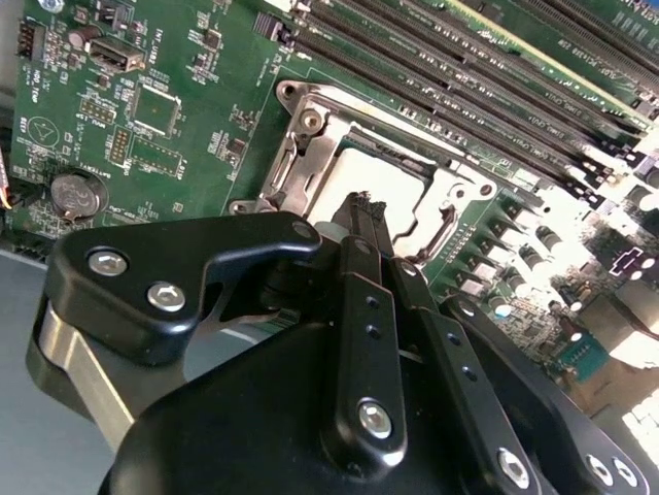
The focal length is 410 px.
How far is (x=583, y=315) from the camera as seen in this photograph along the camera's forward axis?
0.702 ft

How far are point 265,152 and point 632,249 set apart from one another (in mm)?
168

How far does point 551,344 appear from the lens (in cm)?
22.9

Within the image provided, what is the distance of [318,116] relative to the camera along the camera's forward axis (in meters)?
0.156

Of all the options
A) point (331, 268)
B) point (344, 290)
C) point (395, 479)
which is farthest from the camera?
point (331, 268)

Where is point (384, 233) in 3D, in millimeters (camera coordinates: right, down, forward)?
(20, -4, 145)

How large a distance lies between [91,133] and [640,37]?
217 millimetres

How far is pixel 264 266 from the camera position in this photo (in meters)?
0.110

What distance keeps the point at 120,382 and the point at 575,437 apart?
0.089 m

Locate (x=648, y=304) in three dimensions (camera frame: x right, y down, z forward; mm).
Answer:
(152, 28, 191)

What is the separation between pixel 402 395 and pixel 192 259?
4.9 centimetres

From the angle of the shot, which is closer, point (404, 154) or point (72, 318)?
point (72, 318)

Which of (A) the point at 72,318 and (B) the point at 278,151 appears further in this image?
(B) the point at 278,151

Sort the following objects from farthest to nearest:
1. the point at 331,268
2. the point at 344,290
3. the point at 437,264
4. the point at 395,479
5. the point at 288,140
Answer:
the point at 437,264 > the point at 288,140 > the point at 331,268 > the point at 344,290 > the point at 395,479

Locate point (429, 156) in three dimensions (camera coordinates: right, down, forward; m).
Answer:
(0.042, -0.037, 0.171)

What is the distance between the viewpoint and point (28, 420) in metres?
0.269

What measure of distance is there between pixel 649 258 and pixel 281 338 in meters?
0.189

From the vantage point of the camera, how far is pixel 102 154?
171 millimetres

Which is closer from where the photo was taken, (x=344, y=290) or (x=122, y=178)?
(x=344, y=290)

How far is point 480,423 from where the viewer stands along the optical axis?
0.234 feet

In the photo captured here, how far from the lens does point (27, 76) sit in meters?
0.156

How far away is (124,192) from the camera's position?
7.09 inches

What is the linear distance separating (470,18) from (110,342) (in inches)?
5.79
